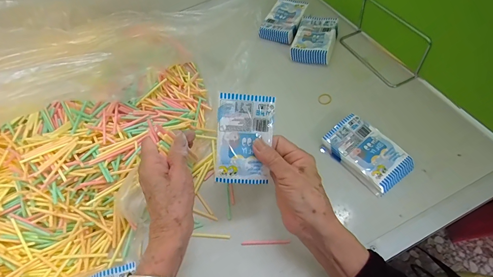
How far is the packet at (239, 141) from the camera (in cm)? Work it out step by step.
Endpoints: (246, 94), (240, 183)
Physical size ~ 10.4 cm
Size in the image = sqrt((246 - 240)**2 + (183 - 94)**2) = 89 px
Focal length ~ 290 px
Distance from the camera = focal length * physical size / size in the image = 290 * 10.4 / 89 = 33.9 cm
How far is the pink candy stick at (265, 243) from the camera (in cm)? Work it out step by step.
Endpoints: (241, 243), (290, 242)
Physical size ~ 6.2 cm
Size in the image = sqrt((290 - 241)**2 + (243 - 242)**2) = 49 px
Distance from the camera = focal length * physical size / size in the image = 290 * 6.2 / 49 = 36.7 cm
